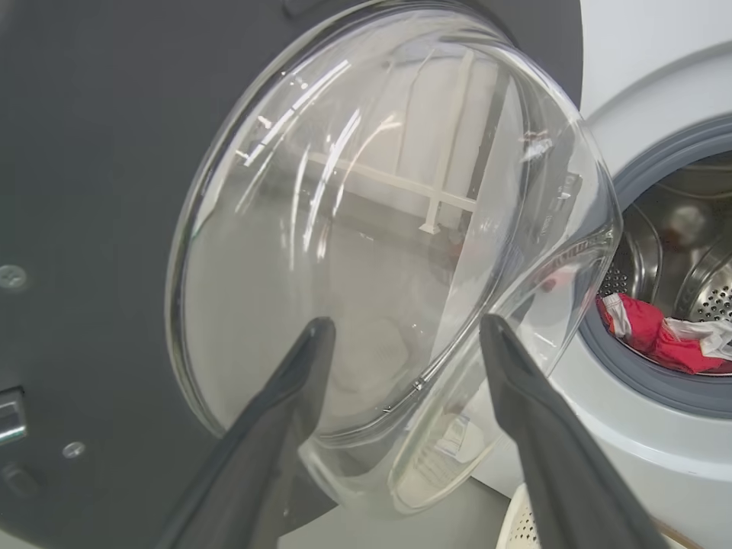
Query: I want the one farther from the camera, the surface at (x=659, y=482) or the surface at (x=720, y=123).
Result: the surface at (x=659, y=482)
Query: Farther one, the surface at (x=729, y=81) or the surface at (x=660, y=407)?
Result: the surface at (x=660, y=407)
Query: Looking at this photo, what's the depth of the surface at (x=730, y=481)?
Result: 0.384 m
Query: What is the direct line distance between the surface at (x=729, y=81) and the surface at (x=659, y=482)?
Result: 0.487 m
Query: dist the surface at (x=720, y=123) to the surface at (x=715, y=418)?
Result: 0.345 m
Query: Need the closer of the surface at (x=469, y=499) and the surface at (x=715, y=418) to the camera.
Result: the surface at (x=715, y=418)
